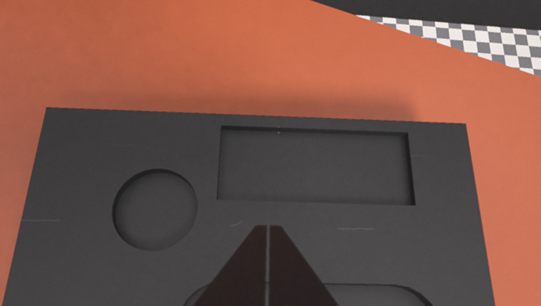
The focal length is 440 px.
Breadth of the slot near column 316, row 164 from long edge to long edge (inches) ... 1.4 inches
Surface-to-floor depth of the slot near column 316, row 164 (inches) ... 0.2 inches
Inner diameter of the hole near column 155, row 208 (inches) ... 1.4 inches
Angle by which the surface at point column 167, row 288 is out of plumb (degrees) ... 90 degrees
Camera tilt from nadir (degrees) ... 22 degrees
